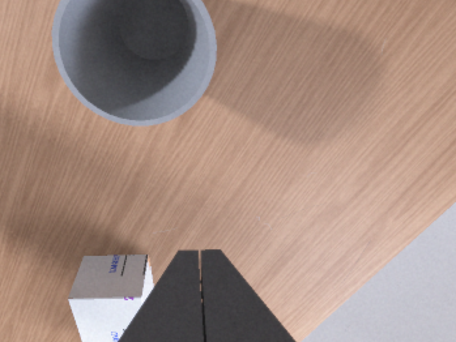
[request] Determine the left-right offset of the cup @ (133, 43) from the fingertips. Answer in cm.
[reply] 3.8 cm left
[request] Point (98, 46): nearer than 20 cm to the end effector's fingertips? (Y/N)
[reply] Y
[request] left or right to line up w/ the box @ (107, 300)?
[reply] Left
